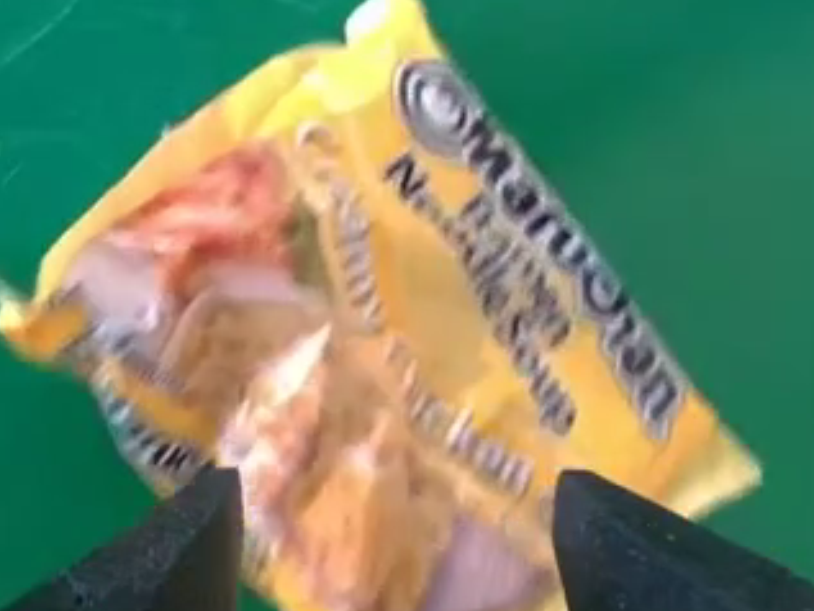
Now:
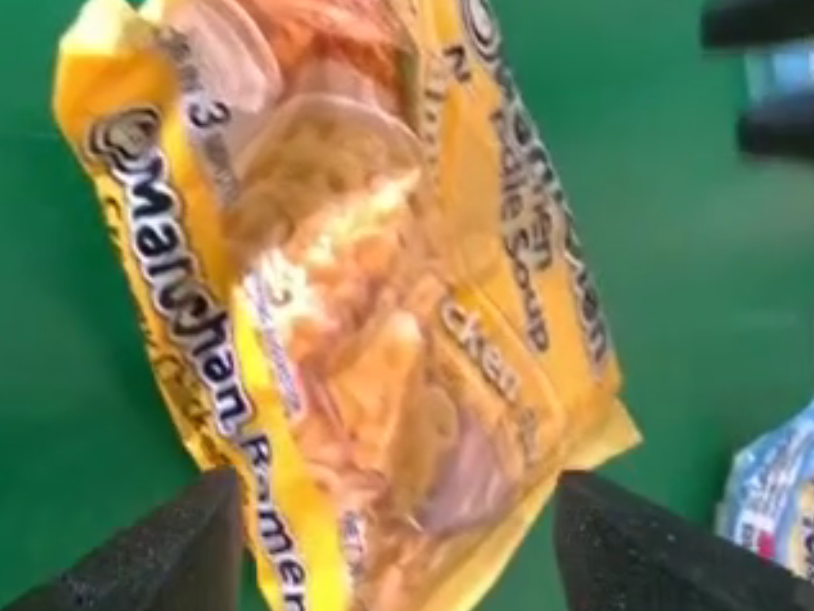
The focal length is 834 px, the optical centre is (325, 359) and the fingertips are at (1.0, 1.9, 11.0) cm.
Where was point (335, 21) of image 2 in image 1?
[208, 226]
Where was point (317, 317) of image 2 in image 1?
[271, 463]
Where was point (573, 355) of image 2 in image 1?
[615, 420]
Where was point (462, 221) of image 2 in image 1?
[429, 333]
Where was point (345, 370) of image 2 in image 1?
[306, 506]
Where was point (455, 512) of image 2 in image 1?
[462, 606]
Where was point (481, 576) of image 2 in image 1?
out of view
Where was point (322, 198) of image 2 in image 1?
[259, 362]
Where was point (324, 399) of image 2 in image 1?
[293, 531]
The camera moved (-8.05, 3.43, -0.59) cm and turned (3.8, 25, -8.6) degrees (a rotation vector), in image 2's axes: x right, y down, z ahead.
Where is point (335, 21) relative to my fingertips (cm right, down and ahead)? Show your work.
Same point in image 1: (208, 226)
Lens distortion: small
Without the rotation = (208, 226) rotated by (-3.8, -25, 8.6) degrees = (-189, 216)
Shift in x = -189 - 335 = -524 px
Pixels from centre = -189 - 325 = -514 px
Depth = (focal length * move right - pixels from centre * move ahead) / shift = (834 * (-8.05) - (-514) * (-0.59)) / (-524) = (-6713.7 - 303.26) / (-524) = -7016.96 / (-524) = 13.4 cm
Right of the camera = (x - centre x) * depth / focal length = (335 - 325) * 13.4 / 834 = 0.2 cm
Down from the camera = (y - centre y) * depth / focal length = (21 - 359) * 13.4 / 834 = -5.4 cm
From the fingertips = (right, down, depth) - fingertips = (0.2, -5.4, 13.4) - (1.0, 1.9, 11.0) = (-0.8, -7.3, 2.4) cm
Between the fingers? no
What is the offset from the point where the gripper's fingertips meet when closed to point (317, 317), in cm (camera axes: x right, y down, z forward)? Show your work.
Same point in image 1: (271, 463)
Lens distortion: small
Without the rotation = (271, 463) rotated by (-3.8, -25, 8.6) degrees = (-157, 498)
Shift in x = -157 - 317 = -474 px
Pixels from centre = -157 - 325 = -482 px
Depth = (focal length * move right - pixels from centre * move ahead) / shift = (834 * (-8.05) - (-482) * (-0.59)) / (-474) = (-6713.7 - 284.38) / (-474) = -6998.08 / (-474) = 14.8 cm
Right of the camera = (x - centre x) * depth / focal length = (317 - 325) * 14.8 / 834 = -0.1 cm
Down from the camera = (y - centre y) * depth / focal length = (317 - 359) * 14.8 / 834 = -0.7 cm
From the fingertips = (right, down, depth) - fingertips = (-0.1, -0.7, 14.8) - (1.0, 1.9, 11.0) = (-1.1, -2.6, 3.8) cm
Between the fingers? no
